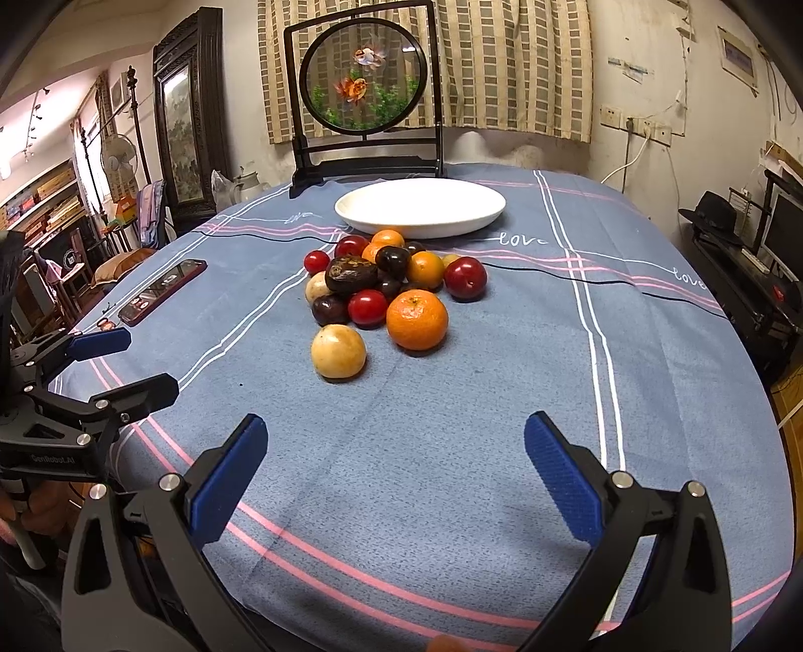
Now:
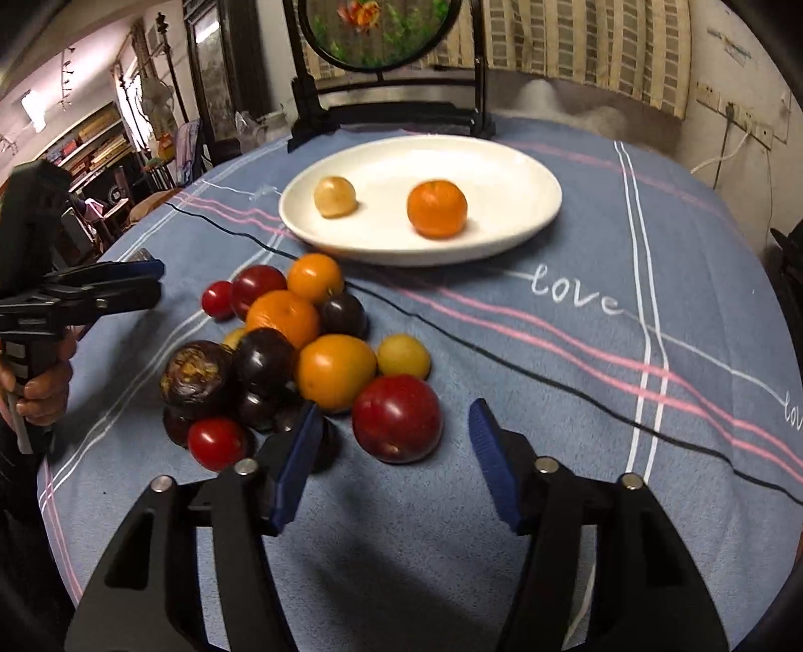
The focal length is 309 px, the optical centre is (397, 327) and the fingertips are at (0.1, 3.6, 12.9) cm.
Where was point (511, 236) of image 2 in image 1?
[483, 218]
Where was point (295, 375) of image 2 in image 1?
[407, 273]
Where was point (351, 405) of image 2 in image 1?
[437, 285]
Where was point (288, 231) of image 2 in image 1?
[346, 230]
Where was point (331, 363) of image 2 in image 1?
[426, 262]
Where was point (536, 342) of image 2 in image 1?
[510, 258]
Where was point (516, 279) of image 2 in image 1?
[490, 241]
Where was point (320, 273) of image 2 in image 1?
[392, 237]
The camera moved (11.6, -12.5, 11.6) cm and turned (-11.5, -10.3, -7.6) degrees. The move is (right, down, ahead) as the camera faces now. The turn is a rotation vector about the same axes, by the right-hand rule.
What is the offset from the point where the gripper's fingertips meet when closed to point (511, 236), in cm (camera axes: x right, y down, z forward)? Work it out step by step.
Same point in image 1: (483, 218)
Lens distortion: too large to triangulate
Depth by eye ≈ 17.3 cm
Right of the camera ≈ 6.9 cm
Down from the camera ≈ -5.5 cm
Offset = (right, down, depth) − fingertips = (6.9, -5.5, 17.3) − (0.1, 3.6, 12.9) = (6.8, -9.1, 4.4) cm
Would closing now pinch that exact spot? no
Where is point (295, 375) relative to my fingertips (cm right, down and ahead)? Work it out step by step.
Same point in image 1: (407, 273)
Lens distortion: small
Without the rotation = (407, 273) rotated by (11.5, 10.3, 7.6) degrees = (478, 209)
Disparity in x = 478 − 295 = 183 px
Pixels from centre = 478 − 397 = 81 px
Depth = (focal length × move right − pixels from centre × move ahead) / disparity = (309 × 11.6 − 81 × 11.6) / 183 = (3584.4 − 939.6) / 183 = 2644.8 / 183 = 14.5 cm
Right of the camera ≈ -5.0 cm
Down from the camera ≈ 2.4 cm
Offset = (right, down, depth) − fingertips = (-5.0, 2.4, 14.5) − (0.1, 3.6, 12.9) = (-5.1, -1.2, 1.6) cm
Would closing now pinch that exact spot? no
